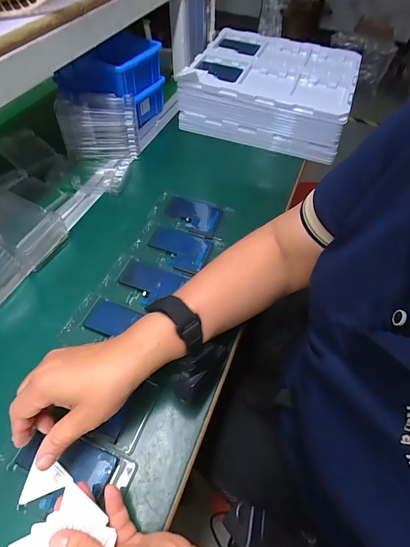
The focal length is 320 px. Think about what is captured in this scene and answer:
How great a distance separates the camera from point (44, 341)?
37.1cm

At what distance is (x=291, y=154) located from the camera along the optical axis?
625 mm

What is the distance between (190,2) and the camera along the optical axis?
613 mm

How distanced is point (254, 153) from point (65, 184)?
36.5cm

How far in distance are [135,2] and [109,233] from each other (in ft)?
1.217

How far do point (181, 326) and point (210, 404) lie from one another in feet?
0.361

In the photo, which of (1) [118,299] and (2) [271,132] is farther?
(2) [271,132]

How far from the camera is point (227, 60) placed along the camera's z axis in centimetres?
65.3

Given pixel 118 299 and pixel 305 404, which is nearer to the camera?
pixel 305 404

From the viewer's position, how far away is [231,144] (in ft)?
2.133

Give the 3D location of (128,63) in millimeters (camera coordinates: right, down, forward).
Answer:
(-133, -365, 553)

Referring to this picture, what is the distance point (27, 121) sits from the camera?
59.8 centimetres

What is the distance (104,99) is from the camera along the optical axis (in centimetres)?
56.8

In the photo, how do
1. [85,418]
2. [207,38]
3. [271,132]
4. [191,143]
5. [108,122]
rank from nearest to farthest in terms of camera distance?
[85,418] < [108,122] < [271,132] < [191,143] < [207,38]

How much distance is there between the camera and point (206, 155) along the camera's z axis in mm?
659

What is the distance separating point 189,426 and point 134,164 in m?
0.464

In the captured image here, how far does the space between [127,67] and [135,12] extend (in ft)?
0.259

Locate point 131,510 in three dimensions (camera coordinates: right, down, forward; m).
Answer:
(-0.067, 0.219, 0.293)

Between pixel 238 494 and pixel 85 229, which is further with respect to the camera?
pixel 85 229

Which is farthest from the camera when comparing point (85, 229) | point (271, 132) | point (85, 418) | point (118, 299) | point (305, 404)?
point (271, 132)

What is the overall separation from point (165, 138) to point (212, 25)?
295mm

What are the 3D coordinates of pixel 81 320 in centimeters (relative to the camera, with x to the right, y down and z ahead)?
(-15.3, 5.8, 39.2)

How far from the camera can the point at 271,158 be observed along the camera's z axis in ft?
2.099
